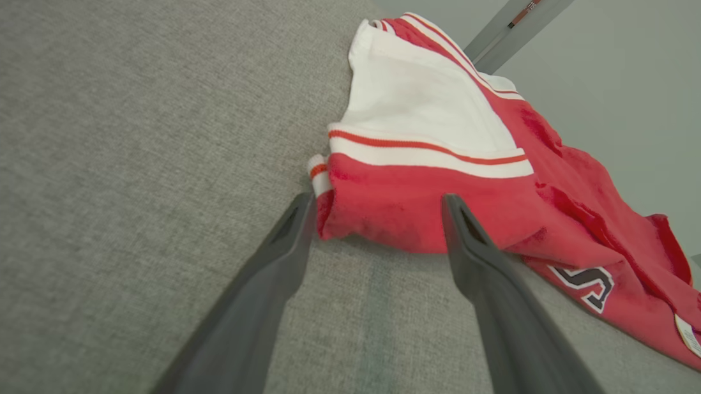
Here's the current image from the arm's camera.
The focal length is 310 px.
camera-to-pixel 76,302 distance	0.084 m
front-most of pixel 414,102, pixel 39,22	pixel 39,22
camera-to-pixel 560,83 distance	0.584 m
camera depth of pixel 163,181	0.108 m
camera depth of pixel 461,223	0.088 m
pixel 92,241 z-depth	0.092 m
